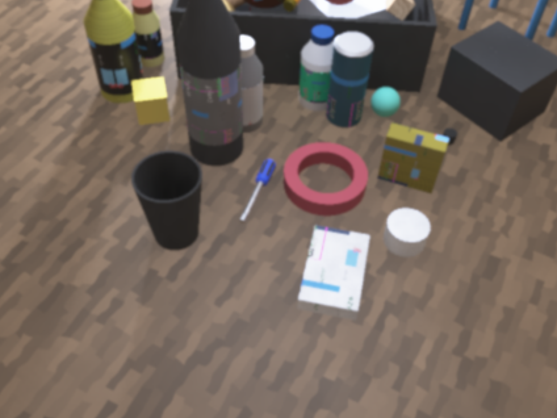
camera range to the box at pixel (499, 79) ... 862mm
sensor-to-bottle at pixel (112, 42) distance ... 866mm
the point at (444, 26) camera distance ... 1096mm
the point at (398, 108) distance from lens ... 957mm
